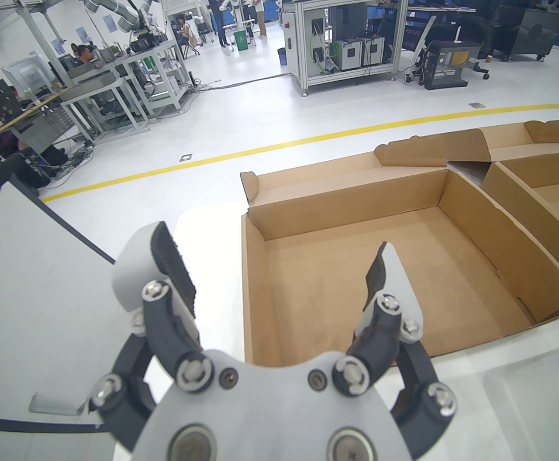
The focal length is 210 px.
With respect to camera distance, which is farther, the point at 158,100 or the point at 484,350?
the point at 158,100

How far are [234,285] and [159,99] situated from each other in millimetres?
3949

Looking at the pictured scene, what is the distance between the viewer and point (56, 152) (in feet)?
8.483

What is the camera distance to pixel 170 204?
1.655 metres

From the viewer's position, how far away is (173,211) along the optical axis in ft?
5.232

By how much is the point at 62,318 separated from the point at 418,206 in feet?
2.299

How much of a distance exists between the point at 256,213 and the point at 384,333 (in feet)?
0.863

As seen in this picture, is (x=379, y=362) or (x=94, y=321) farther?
(x=94, y=321)

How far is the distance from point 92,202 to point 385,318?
2.529 m

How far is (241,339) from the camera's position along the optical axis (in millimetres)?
257

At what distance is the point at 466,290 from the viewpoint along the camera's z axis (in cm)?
24.1

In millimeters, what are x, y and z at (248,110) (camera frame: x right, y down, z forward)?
(-320, -1618, 2719)

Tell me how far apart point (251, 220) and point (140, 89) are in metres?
3.884

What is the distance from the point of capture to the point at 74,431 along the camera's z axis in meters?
0.352

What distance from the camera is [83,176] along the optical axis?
231.6 cm

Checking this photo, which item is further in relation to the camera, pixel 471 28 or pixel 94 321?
pixel 471 28

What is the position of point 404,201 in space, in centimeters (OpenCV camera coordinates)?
(20.8, -5.1, 32.4)

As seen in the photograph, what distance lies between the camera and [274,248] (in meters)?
0.334

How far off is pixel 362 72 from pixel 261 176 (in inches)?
114.81

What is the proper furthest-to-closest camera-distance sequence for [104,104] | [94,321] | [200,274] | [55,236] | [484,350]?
[104,104] → [94,321] → [55,236] → [200,274] → [484,350]

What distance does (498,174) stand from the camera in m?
0.280

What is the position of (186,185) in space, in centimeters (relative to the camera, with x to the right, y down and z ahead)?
(-74.9, -41.8, 181.0)

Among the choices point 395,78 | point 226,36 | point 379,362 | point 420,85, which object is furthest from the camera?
point 226,36
